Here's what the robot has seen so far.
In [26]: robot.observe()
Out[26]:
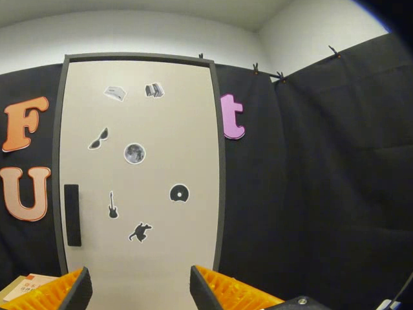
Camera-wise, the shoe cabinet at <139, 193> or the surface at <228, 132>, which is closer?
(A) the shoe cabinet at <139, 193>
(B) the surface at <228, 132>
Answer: (A)
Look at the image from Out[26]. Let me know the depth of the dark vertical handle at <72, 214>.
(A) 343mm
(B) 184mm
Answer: (A)
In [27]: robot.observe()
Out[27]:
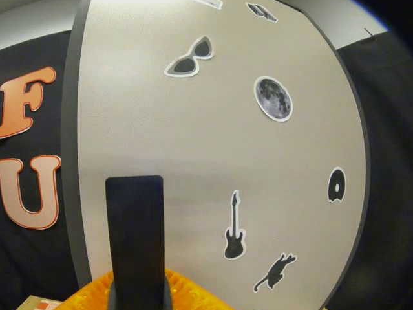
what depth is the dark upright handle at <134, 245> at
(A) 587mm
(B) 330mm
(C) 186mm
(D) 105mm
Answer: (D)
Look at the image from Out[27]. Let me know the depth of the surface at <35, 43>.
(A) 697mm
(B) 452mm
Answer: (A)
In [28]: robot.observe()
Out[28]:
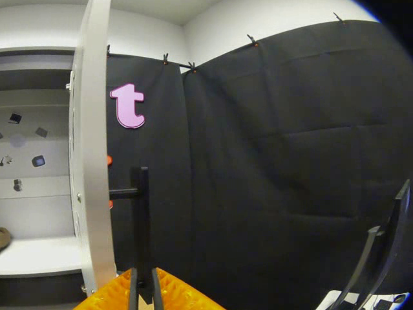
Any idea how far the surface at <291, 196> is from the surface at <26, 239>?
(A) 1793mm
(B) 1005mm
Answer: (B)
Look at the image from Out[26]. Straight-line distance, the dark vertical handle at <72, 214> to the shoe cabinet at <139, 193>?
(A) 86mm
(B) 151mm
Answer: (B)
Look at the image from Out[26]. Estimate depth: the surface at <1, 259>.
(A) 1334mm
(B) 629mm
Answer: (B)
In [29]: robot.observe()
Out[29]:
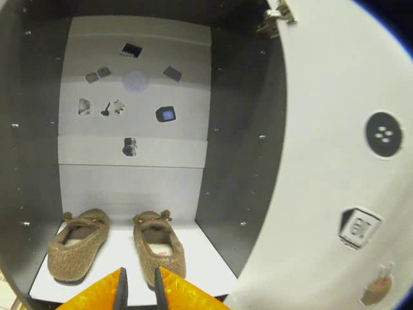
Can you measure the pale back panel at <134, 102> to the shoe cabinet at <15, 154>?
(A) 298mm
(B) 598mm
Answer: (A)
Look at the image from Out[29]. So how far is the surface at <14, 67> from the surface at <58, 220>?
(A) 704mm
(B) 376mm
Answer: (B)
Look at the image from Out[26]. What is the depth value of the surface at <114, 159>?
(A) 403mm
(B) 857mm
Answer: (A)
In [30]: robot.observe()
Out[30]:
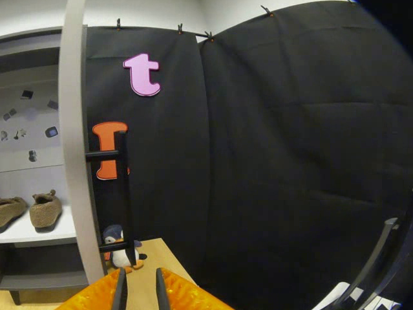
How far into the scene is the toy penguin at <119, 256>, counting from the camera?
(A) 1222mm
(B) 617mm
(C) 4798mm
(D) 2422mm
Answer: (B)
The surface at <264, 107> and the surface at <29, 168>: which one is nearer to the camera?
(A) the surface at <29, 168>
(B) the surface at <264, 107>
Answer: (A)
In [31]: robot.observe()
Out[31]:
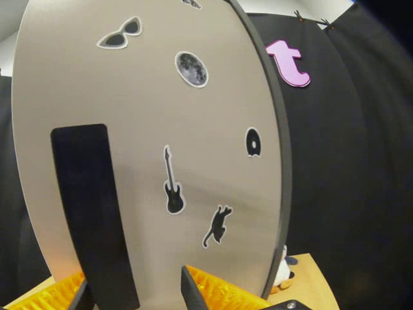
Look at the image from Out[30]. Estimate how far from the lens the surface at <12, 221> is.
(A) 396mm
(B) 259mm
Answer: (A)
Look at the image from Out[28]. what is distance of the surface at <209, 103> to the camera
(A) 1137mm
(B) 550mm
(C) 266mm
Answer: (A)
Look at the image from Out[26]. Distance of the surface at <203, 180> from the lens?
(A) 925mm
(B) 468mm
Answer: (B)
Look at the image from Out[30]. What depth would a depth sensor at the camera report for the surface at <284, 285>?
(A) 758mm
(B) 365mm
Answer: (A)
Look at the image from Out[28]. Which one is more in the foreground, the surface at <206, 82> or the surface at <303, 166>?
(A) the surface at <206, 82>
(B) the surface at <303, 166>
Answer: (B)
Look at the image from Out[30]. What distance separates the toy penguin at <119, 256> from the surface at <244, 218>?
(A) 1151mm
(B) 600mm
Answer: (B)
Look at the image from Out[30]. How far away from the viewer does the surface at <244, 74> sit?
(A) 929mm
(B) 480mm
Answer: (A)
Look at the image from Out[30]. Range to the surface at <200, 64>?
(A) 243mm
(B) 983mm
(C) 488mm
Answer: (B)
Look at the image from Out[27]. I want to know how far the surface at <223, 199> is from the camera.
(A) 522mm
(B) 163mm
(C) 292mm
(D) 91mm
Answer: (B)
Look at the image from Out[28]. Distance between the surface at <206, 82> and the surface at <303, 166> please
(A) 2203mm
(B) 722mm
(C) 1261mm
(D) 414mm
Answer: (B)
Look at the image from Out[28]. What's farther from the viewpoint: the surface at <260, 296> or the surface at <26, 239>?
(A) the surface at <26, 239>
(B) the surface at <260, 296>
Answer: (B)
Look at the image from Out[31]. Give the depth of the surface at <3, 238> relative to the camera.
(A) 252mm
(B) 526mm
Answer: (B)
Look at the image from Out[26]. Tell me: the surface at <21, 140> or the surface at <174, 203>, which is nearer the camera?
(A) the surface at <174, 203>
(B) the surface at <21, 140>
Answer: (A)
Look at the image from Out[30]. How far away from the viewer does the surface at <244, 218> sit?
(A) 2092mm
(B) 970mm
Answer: (B)
